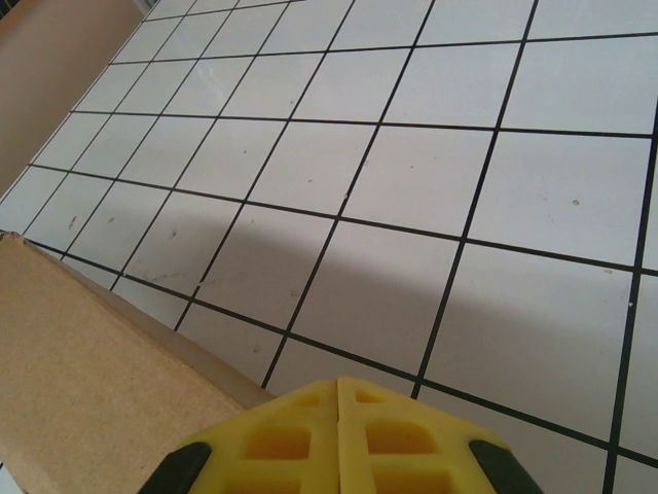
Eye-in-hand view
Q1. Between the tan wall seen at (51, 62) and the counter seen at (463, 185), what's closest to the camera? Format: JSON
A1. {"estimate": "counter"}

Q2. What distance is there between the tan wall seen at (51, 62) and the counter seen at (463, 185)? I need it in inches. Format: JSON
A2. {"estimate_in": 26.3}

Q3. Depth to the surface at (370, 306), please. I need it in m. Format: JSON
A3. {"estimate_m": 0.281}

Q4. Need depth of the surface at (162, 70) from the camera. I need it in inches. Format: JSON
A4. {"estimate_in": 22.0}

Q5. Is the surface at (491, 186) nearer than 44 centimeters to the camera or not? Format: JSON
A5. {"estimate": true}

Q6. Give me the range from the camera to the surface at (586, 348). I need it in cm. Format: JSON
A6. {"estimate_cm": 22.3}

